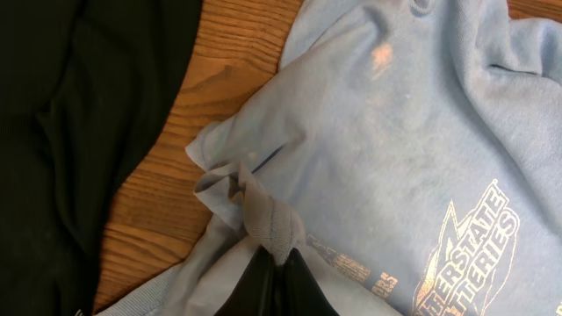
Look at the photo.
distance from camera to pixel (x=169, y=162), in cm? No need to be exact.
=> 19 centimetres
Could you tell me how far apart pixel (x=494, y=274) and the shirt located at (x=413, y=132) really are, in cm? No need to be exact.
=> 11 centimetres
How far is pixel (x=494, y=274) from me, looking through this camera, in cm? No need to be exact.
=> 19 centimetres
